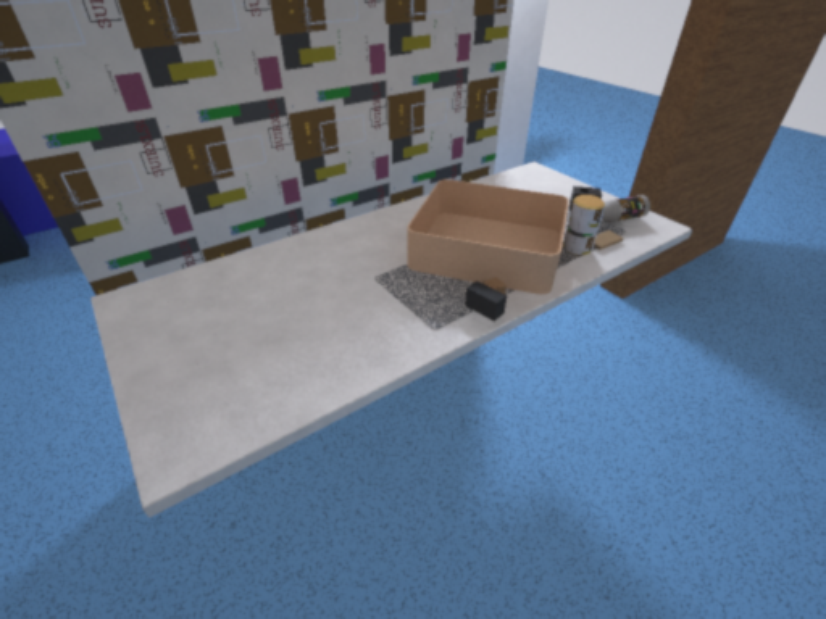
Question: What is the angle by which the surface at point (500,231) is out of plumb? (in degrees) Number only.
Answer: 90

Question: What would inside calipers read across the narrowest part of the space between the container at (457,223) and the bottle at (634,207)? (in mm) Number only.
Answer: 106

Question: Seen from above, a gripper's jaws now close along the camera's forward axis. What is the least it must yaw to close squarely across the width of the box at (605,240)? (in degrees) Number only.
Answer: 31

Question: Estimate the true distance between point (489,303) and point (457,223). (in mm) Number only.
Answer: 372

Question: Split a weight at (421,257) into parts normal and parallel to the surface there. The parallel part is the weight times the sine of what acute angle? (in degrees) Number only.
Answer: 90

